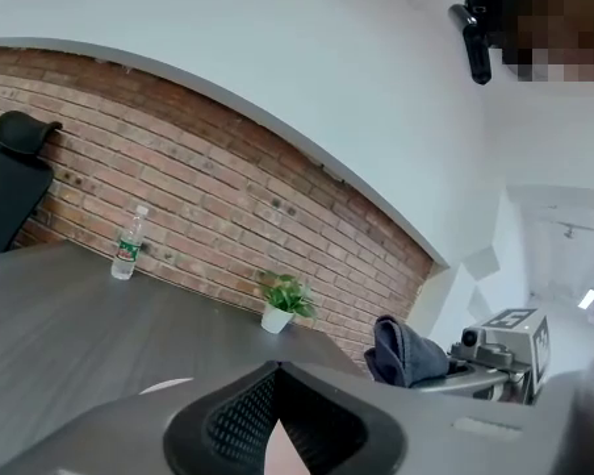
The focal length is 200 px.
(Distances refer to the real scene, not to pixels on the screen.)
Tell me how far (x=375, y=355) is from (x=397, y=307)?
122.2 centimetres

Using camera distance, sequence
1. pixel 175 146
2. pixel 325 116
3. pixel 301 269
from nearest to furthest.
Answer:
1. pixel 175 146
2. pixel 325 116
3. pixel 301 269

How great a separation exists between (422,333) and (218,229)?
4.362 feet

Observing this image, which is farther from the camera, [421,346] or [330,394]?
[421,346]

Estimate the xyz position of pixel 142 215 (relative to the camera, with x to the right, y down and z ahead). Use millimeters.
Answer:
(-450, -80, 489)

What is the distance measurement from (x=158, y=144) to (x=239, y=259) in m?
0.53

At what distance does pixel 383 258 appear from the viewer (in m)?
1.05

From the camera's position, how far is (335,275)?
0.93m

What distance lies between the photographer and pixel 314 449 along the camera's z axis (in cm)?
6.2

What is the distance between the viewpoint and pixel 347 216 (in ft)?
3.05

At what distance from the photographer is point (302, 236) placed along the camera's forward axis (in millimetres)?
843

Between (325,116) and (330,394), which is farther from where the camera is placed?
(325,116)

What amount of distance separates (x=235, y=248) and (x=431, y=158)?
1.09 m

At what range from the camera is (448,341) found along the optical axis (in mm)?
1106

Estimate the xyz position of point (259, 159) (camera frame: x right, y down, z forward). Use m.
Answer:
(-0.140, -0.303, 0.748)

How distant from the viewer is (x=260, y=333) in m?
0.61

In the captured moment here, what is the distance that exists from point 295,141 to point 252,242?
0.41 meters

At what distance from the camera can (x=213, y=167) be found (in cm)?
68.1

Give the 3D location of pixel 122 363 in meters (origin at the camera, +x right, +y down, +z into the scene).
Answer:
(-0.284, 0.198, 0.211)

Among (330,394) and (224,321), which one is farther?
(224,321)

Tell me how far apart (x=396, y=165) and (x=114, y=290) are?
113.3 cm

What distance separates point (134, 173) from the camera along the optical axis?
566 millimetres

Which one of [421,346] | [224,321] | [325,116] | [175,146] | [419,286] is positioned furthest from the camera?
[419,286]
